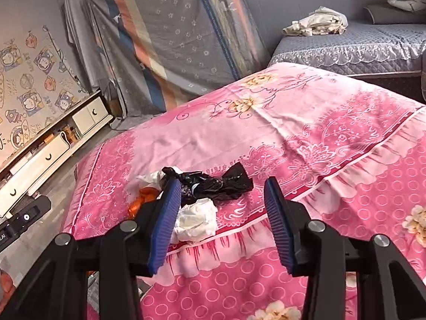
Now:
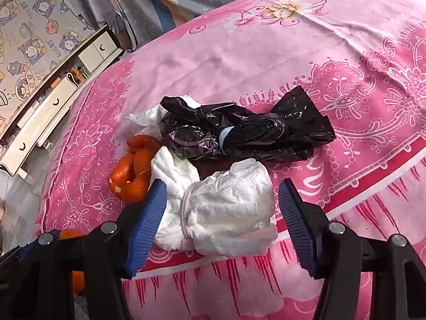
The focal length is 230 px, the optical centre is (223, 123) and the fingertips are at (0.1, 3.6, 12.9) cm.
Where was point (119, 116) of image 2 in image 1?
[127, 177]
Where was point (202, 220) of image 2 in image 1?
[181, 224]
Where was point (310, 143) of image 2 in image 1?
[235, 189]
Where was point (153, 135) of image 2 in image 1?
[156, 187]
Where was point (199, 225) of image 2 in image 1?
[180, 227]
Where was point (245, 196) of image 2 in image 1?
[201, 212]
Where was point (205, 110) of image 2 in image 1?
[185, 174]
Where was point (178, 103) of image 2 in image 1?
[171, 170]
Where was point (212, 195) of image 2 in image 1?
[186, 211]
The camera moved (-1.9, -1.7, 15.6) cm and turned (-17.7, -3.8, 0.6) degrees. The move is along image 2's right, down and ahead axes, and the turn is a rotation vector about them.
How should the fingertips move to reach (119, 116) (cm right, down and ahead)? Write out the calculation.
In image 1: (127, 177)
Lens distortion: too large to triangulate
Depth ≈ 29.5 cm
Right of the camera ≈ -14.4 cm
Down from the camera ≈ -1.0 cm
Offset = (right, down, depth) - fingertips = (-14.4, -1.0, 29.5) - (0.1, 3.6, 12.9) = (-14.5, -4.6, 16.6) cm
Would the fingertips close on that exact spot? no
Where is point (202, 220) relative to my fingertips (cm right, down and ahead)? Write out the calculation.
In image 1: (181, 224)
Lens distortion: too large to triangulate
Depth ≈ 11.8 cm
Right of the camera ≈ -1.2 cm
Down from the camera ≈ 5.3 cm
Offset = (right, down, depth) - fingertips = (-1.2, 5.3, 11.8) - (0.1, 3.6, 12.9) = (-1.3, 1.7, -1.1) cm
Would the fingertips close on that exact spot? maybe
